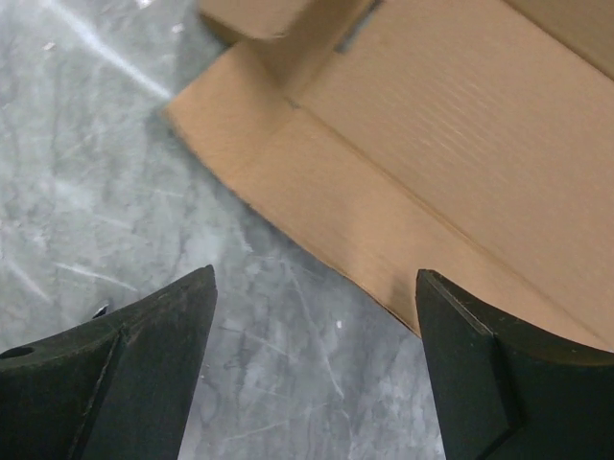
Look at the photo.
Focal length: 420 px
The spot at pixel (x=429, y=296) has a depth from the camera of 5 in.
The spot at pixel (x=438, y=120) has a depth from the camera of 7 in.
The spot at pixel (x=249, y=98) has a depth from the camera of 7 in.
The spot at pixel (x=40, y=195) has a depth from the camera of 6 in.
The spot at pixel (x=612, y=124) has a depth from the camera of 7 in.
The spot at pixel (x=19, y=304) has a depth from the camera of 6 in.
